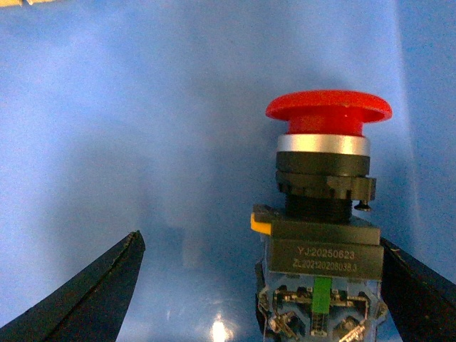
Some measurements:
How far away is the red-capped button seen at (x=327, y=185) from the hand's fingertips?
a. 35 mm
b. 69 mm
a. 35 mm
